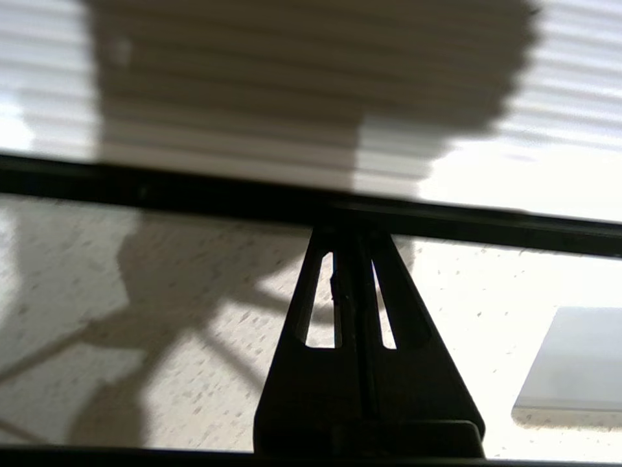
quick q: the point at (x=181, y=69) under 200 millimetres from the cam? yes
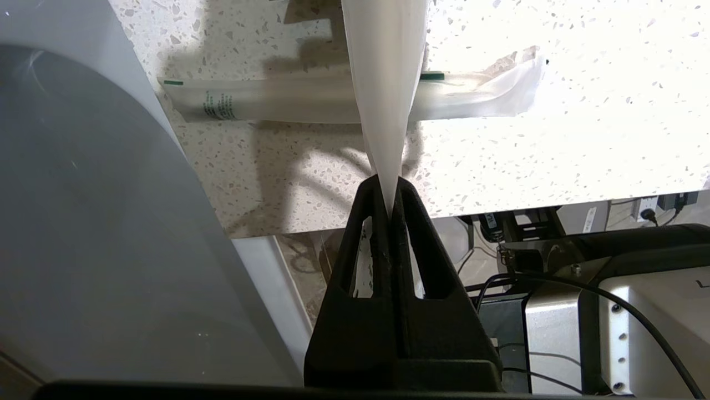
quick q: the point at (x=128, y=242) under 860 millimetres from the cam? no
